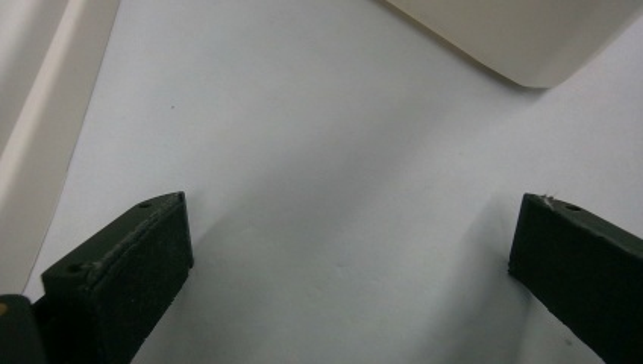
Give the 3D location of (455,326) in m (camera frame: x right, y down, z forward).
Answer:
(0.037, 0.040, 0.091)

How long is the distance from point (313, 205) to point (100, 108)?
0.088 metres

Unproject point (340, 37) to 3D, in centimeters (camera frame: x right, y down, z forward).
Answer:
(0.8, -6.1, 13.7)

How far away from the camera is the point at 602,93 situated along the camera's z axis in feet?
0.411

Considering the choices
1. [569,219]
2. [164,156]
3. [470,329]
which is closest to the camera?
[569,219]

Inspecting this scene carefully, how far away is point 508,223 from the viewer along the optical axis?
0.103 m

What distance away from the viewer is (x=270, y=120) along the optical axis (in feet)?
0.391

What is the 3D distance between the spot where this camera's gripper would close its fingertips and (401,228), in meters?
0.020

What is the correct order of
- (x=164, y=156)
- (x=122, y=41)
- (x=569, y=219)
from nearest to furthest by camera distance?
1. (x=569, y=219)
2. (x=164, y=156)
3. (x=122, y=41)

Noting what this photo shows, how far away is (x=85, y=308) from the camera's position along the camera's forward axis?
0.169 ft

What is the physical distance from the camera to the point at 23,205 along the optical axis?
0.302 ft

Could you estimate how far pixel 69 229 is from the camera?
0.101 m

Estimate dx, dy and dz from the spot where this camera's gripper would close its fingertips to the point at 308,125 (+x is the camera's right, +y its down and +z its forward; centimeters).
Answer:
(-1.4, -2.8, 0.5)

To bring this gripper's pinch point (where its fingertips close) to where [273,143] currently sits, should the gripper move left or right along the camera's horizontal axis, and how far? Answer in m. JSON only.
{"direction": "left", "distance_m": 0.026}

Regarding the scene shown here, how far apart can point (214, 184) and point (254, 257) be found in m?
0.028

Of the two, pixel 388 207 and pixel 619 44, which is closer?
pixel 388 207

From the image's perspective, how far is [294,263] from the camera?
0.098m

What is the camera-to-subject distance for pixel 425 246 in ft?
0.328

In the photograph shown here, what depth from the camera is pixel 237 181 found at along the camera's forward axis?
0.109m

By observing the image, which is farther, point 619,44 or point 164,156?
point 619,44

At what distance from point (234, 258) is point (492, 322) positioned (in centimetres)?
7.6

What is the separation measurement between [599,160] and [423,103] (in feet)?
0.206

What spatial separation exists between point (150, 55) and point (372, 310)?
127mm

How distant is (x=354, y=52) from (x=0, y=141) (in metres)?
0.118

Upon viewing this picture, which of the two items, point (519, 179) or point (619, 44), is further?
point (619, 44)

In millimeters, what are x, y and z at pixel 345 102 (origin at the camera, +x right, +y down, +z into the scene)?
(9, -30, 123)

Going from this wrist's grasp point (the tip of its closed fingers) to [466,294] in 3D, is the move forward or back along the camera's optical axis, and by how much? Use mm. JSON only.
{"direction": "back", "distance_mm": 19}
